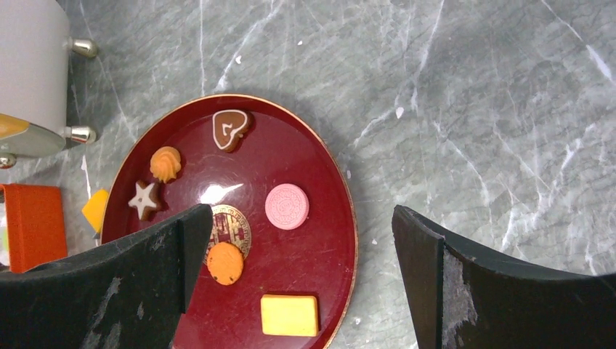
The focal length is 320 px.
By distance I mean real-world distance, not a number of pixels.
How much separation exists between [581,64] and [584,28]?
0.030m

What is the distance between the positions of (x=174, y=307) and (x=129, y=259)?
0.119 ft

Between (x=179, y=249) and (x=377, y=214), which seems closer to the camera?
(x=179, y=249)

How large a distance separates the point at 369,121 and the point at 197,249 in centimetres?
21.7

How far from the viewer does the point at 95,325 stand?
7.1 centimetres

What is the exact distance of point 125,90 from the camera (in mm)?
417

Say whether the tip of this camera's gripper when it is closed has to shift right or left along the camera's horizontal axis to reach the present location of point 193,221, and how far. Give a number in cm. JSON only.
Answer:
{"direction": "left", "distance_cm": 4.3}

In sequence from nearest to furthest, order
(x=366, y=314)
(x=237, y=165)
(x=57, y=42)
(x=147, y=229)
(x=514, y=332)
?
(x=514, y=332) → (x=147, y=229) → (x=366, y=314) → (x=237, y=165) → (x=57, y=42)

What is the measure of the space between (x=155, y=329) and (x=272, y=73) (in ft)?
0.967

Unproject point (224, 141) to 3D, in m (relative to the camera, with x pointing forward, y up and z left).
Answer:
(0.340, 0.034, 0.097)

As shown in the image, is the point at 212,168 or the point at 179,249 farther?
the point at 212,168

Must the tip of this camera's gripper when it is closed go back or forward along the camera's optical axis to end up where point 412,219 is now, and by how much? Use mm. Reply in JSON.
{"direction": "back", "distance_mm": 28}

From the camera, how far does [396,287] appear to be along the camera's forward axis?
10.96 inches

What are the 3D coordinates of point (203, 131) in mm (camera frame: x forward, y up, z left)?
(361, 48, 127)

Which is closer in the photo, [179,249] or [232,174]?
[179,249]

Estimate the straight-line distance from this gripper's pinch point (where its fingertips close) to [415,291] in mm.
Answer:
60

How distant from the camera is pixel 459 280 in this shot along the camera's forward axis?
0.082m

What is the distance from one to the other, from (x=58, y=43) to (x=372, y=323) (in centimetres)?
48.1

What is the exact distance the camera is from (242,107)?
0.340 meters

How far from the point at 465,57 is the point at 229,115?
9.44 inches

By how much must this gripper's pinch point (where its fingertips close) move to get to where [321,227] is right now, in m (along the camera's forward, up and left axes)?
(0.154, -0.034, -0.013)

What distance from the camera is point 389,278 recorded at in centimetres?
28.1

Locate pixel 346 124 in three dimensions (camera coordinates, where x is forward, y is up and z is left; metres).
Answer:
(0.312, 0.048, -0.032)

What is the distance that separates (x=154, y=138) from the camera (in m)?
0.365

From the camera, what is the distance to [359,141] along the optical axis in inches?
12.03

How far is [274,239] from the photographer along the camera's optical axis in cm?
31.8

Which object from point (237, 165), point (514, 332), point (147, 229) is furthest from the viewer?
point (237, 165)
